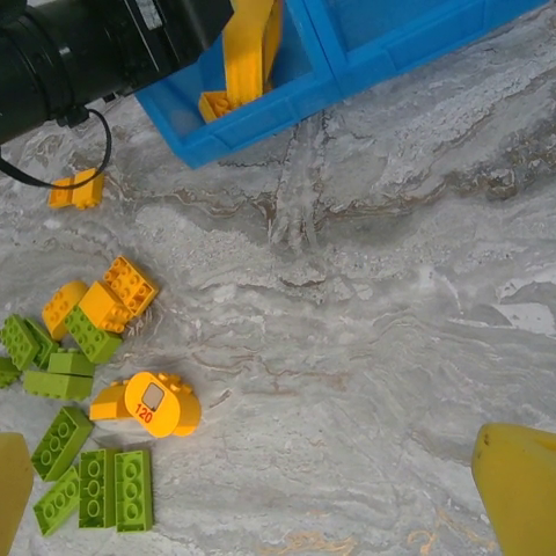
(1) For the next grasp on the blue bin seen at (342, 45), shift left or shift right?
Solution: right
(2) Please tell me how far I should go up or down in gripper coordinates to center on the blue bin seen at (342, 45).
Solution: up: 8.7 centimetres
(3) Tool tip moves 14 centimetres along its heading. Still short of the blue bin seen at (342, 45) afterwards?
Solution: yes
